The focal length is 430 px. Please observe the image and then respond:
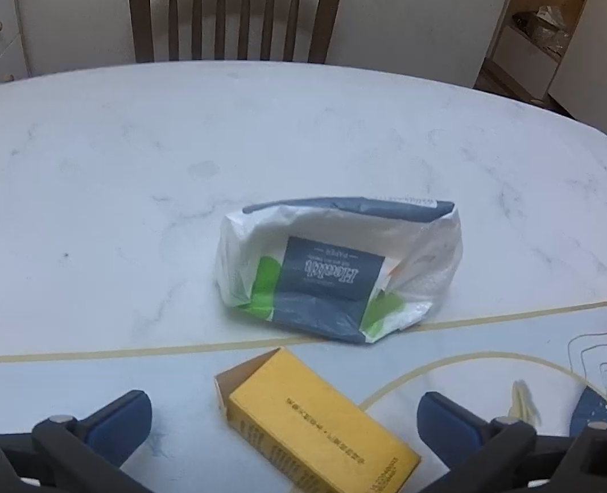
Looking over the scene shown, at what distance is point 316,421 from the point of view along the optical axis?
0.141 meters

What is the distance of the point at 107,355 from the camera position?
0.177m

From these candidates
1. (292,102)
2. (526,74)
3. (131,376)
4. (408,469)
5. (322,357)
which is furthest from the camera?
(526,74)

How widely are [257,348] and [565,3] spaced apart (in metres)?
2.876

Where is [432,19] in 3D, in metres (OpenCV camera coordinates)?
(0.359, -0.644, 1.031)

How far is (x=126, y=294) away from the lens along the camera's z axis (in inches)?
7.89

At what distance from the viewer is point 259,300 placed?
18.7 centimetres

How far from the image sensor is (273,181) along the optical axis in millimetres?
273

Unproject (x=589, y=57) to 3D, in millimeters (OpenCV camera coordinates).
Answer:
(1584, -1111, 1802)

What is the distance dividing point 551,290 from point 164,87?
13.57 inches

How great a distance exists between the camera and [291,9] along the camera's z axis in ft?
2.801

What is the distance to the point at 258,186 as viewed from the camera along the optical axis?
268 millimetres

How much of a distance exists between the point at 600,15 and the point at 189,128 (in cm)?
249.3

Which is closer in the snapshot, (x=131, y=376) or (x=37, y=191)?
(x=131, y=376)

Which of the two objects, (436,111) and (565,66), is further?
(565,66)

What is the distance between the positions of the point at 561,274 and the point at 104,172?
32.2 centimetres

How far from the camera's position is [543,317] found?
23.3cm

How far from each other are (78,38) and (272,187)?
928 mm

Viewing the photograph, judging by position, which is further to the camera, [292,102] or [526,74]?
[526,74]

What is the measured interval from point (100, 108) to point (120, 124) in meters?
0.037

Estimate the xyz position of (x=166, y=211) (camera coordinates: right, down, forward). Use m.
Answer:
(-0.081, -0.022, 0.242)

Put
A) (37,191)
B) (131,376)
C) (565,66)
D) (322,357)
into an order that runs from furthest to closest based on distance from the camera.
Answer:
(565,66)
(37,191)
(322,357)
(131,376)

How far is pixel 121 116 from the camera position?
0.306 metres
